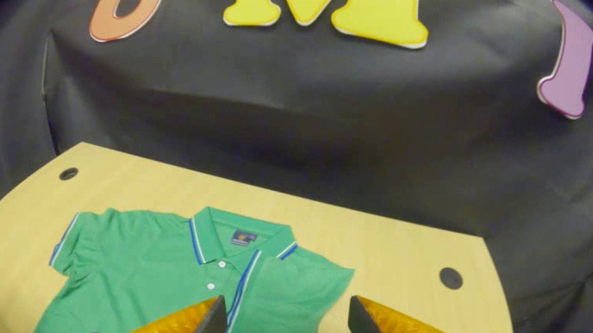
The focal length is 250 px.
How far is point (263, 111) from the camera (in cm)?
43.6
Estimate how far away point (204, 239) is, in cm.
35.5
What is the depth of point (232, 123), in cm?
46.8
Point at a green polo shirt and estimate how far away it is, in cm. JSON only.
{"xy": [146, 261], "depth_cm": 29.7}
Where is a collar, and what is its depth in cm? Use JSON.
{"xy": [277, 246], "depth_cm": 37.3}
